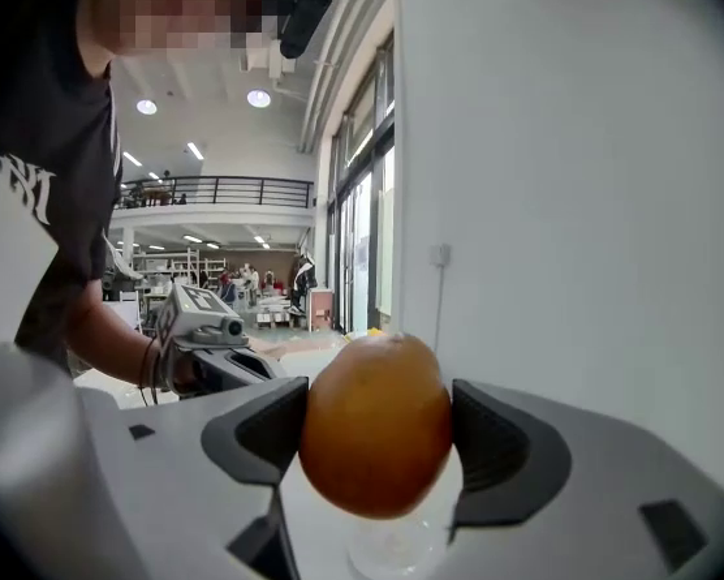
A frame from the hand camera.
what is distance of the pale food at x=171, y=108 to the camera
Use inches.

pale food not found

